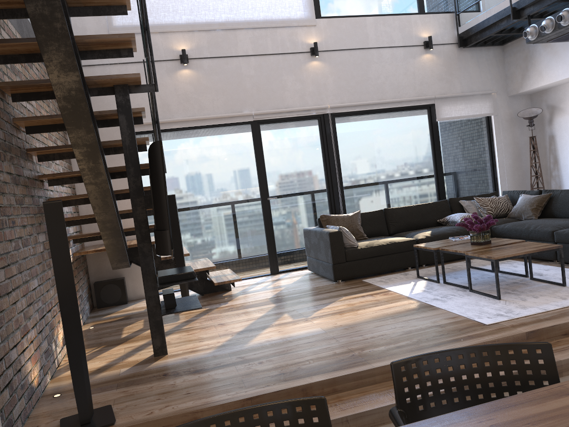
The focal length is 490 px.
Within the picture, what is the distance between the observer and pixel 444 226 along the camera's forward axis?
6283mm

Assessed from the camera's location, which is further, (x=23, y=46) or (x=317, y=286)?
(x=317, y=286)

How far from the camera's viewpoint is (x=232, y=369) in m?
3.19

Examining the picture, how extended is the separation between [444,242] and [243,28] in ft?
12.1

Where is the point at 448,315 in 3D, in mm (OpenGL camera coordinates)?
(1243, -717, -3742)

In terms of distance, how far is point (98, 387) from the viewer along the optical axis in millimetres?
3169

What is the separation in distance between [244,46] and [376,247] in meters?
3.07

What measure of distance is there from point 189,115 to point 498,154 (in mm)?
4545

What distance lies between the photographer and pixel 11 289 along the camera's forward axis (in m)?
2.87

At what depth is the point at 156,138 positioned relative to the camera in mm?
4573

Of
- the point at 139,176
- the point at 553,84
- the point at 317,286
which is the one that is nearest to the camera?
the point at 139,176

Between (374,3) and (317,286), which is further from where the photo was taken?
(374,3)

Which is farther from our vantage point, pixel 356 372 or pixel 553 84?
pixel 553 84

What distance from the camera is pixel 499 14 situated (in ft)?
20.7

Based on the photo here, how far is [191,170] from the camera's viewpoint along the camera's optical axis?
20.6 feet

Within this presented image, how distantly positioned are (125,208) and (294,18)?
3284mm

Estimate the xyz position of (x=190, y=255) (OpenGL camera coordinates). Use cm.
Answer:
(-120, -44, -630)

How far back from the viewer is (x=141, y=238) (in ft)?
11.8

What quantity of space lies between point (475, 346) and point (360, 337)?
207cm

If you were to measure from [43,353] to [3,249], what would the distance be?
0.91 m

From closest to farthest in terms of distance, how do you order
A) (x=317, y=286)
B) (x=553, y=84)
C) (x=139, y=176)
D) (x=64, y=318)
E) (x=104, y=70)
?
(x=64, y=318) → (x=139, y=176) → (x=317, y=286) → (x=104, y=70) → (x=553, y=84)

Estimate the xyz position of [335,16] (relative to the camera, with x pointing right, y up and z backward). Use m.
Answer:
(0.69, 2.78, -6.69)

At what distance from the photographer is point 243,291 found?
18.7 feet
